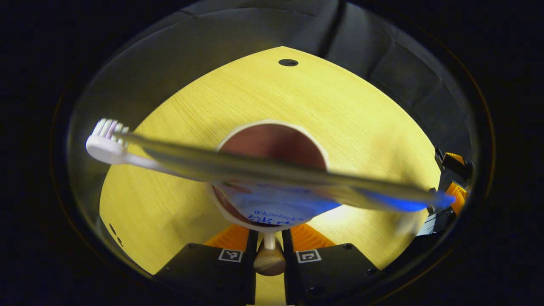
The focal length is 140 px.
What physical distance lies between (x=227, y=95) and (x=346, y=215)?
316 millimetres

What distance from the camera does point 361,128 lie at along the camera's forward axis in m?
0.19

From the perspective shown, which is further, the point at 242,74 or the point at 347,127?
the point at 242,74

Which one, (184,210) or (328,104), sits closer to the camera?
(184,210)

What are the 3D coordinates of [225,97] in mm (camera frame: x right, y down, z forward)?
(-92, -134, 239)

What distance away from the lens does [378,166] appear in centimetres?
17.2

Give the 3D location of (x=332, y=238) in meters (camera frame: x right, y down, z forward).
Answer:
(0.086, 0.130, 0.144)

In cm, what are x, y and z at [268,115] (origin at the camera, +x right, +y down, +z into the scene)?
(-0.5, -8.0, 22.1)

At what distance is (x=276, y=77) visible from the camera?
25.6cm

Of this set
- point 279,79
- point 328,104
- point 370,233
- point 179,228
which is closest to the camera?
point 370,233

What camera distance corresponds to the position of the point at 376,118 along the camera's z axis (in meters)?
0.20

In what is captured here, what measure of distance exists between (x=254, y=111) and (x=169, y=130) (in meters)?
0.18

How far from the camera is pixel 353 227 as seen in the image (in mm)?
146

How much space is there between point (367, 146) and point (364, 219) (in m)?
0.13

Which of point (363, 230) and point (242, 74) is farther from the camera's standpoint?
point (242, 74)

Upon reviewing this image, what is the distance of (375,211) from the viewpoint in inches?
5.81

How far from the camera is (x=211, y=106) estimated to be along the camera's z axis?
0.766 ft

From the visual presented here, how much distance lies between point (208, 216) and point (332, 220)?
0.574 ft

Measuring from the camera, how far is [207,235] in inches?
6.07

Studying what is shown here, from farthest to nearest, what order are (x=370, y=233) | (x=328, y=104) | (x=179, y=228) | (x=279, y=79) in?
(x=279, y=79) → (x=328, y=104) → (x=179, y=228) → (x=370, y=233)

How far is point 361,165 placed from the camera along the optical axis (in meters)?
0.18

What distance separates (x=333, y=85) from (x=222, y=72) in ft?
0.89

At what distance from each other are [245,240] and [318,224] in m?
0.11
